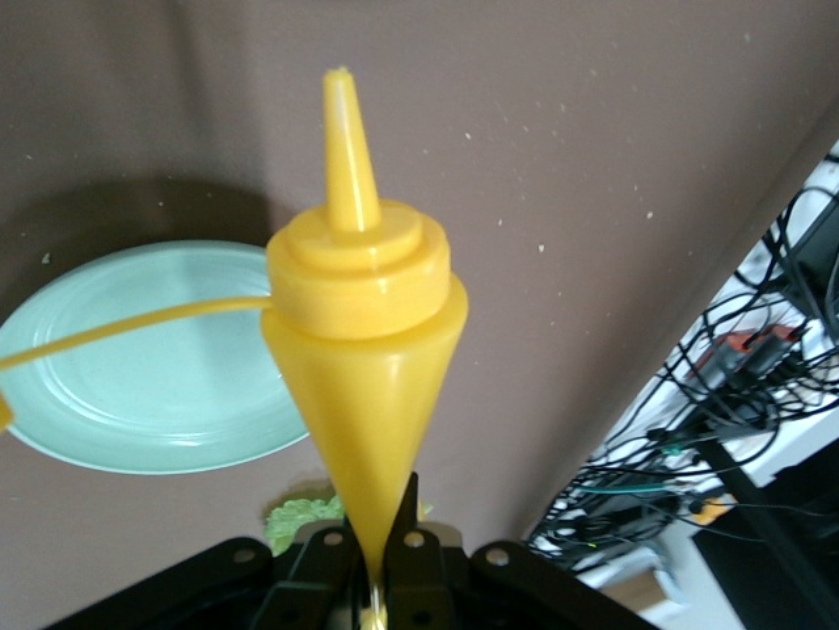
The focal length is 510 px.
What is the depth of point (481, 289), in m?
0.365
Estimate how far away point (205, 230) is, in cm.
25.2
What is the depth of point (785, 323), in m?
0.591
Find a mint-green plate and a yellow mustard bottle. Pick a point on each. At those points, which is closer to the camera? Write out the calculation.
Mint-green plate: at (185, 394), depth ≈ 32.3 cm
Yellow mustard bottle: at (362, 327), depth ≈ 9.4 cm
Comparison: 9.4 < 32.3
Closer: yellow mustard bottle
